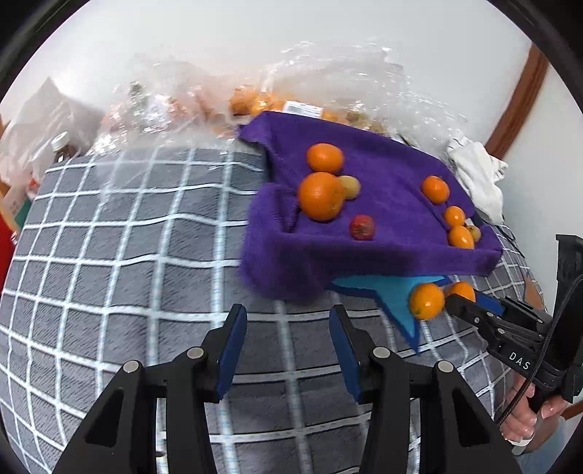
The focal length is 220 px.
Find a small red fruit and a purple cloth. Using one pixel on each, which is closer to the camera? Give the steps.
Small red fruit: pixel (363, 224), depth ≈ 18.1 cm
Purple cloth: pixel (292, 255), depth ≈ 13.6 cm
Depths: 13.6 < 18.1
Closer: purple cloth
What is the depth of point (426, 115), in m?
0.336
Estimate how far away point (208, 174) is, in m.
0.198
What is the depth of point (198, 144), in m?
0.218
